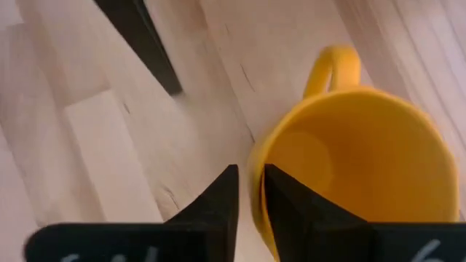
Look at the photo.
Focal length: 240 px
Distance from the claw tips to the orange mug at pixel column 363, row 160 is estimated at 3.2in.
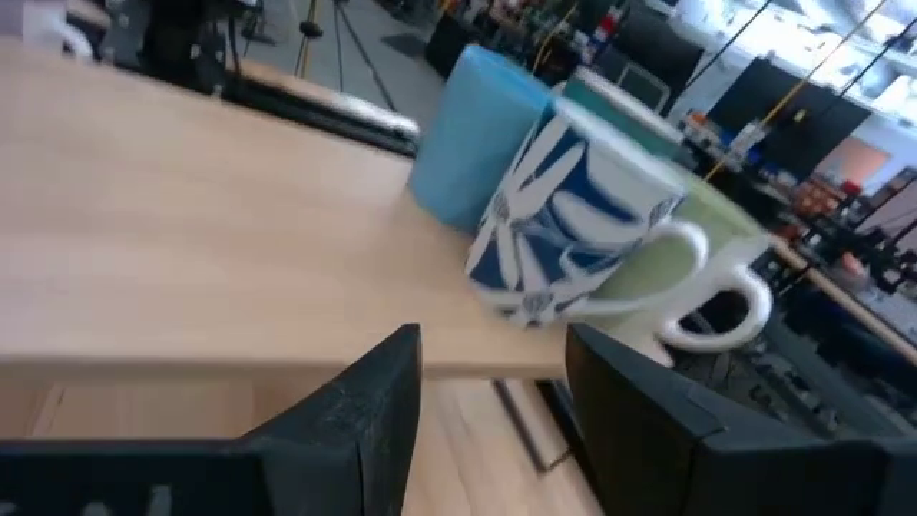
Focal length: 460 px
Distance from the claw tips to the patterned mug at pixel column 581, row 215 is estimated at 4.9in.
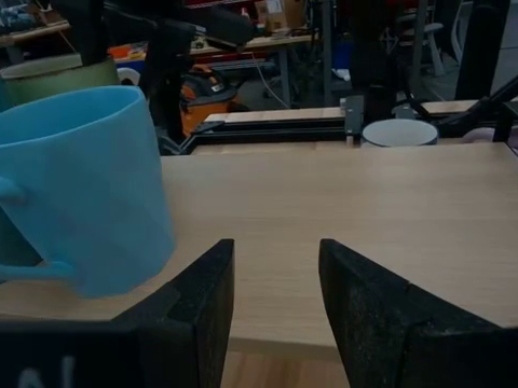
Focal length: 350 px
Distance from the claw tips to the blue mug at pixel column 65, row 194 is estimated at 4.1in.
